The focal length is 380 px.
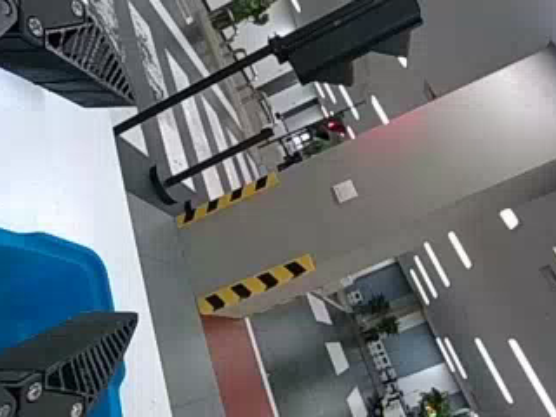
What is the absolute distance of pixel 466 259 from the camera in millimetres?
6004

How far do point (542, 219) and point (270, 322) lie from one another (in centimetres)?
274.5

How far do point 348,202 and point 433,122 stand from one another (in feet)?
2.439

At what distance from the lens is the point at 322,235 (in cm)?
234.8

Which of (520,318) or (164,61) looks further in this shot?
(520,318)

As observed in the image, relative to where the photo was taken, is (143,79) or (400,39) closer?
(400,39)

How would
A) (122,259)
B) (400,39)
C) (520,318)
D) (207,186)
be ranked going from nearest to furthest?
1. (122,259)
2. (400,39)
3. (207,186)
4. (520,318)

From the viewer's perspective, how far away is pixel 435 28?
146.83 inches

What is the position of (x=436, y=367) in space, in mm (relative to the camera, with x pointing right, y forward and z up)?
(4956, 11793, -4974)

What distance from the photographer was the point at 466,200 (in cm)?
223.6

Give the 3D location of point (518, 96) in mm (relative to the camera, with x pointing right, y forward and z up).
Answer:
(1458, 2285, 680)

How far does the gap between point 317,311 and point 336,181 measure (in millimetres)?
5177

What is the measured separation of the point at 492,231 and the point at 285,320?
2713 millimetres

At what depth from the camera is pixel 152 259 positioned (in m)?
2.165

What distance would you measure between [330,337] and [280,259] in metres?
5.616

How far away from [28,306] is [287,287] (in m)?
2.350

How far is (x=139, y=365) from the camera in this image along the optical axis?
456 mm

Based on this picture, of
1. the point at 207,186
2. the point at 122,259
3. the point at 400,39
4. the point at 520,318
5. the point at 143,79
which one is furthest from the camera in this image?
the point at 520,318

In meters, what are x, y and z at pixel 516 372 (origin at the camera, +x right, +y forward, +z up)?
(3.920, 6.203, -2.702)

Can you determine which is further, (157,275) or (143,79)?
(143,79)

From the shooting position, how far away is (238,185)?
5.196m

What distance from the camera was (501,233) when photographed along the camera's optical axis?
430.2cm

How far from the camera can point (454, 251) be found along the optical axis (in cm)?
649.5
